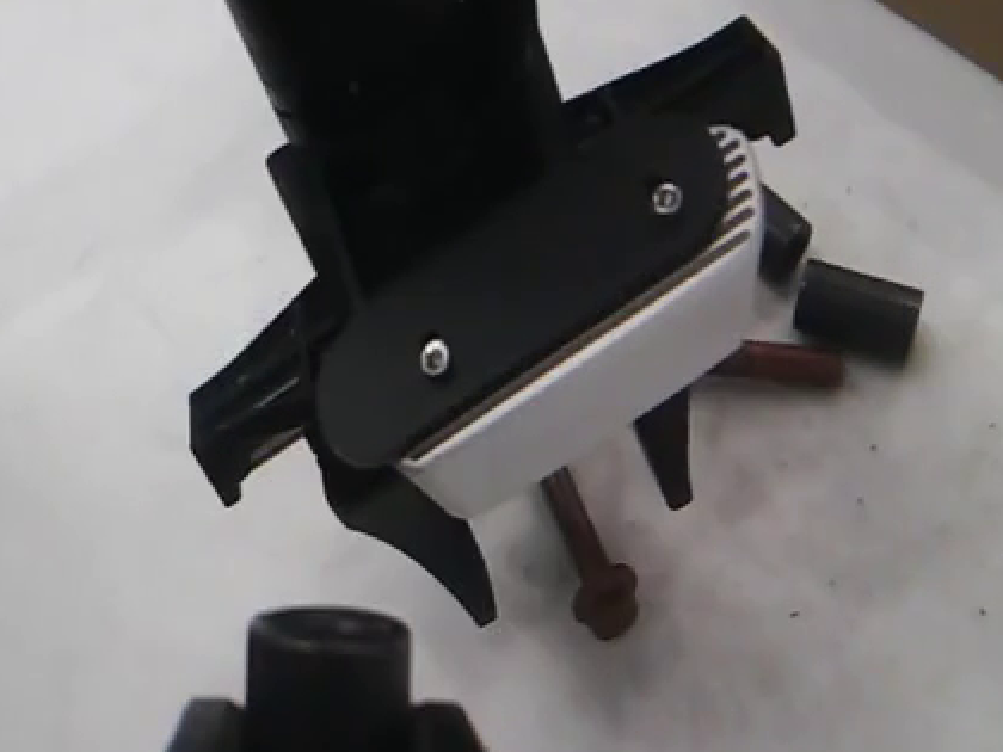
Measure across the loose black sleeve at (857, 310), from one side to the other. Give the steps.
Real size ≈ 2.5 cm
Edges: (845, 353), (868, 275)
Apparent size = √((868 - 845)² + (353 - 275)²) = 81 px
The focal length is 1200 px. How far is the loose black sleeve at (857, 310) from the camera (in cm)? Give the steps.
Depth = focal length × real size / apparent size = 1200 × 2.5 / 81 = 37.0 cm
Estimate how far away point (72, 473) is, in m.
0.417
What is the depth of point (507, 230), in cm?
19.2
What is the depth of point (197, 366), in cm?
42.2
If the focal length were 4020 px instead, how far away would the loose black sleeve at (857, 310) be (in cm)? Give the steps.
Depth = focal length × real size / apparent size = 4020 × 2.5 / 81 = 124.1 cm
